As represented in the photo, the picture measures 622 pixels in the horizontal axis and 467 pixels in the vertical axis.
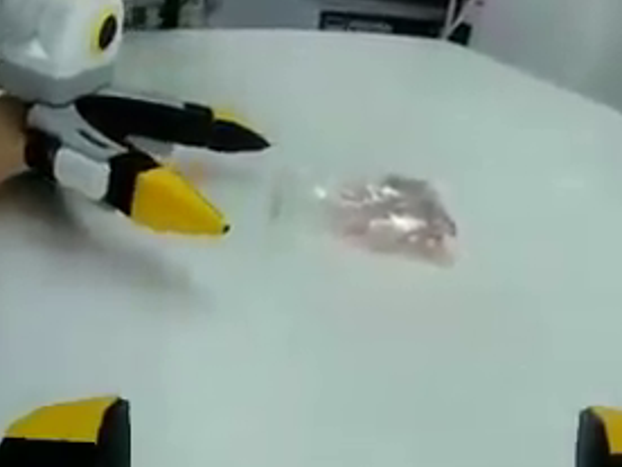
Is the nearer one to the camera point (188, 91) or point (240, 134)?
point (240, 134)

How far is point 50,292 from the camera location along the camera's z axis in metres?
0.223

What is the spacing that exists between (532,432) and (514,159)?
373mm

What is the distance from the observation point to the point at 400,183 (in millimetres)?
341

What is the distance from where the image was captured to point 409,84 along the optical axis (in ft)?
2.331

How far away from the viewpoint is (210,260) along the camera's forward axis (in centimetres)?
27.0

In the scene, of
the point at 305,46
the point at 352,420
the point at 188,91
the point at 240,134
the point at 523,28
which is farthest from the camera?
the point at 523,28

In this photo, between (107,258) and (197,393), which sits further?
(107,258)

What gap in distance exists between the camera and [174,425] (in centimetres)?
17.4

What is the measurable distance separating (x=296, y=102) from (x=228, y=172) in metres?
0.216

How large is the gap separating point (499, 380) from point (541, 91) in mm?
860

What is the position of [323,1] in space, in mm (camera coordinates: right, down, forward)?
(57, -1261, 2381)

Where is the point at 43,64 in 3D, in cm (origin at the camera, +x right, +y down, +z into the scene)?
(-15.5, -9.3, 23.1)

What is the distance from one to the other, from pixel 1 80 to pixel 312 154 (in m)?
0.265

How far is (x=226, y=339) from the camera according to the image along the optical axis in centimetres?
21.9

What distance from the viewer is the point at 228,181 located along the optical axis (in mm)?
354

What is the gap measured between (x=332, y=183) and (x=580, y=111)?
0.672 m

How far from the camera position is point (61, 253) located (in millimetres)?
251

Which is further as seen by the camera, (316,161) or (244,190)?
(316,161)

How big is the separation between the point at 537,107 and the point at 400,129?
0.387 metres

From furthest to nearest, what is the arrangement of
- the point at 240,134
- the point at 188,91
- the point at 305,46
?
the point at 305,46 → the point at 188,91 → the point at 240,134

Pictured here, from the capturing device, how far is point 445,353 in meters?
0.229

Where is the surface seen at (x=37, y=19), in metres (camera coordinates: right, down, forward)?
(-0.163, -0.121, 0.226)
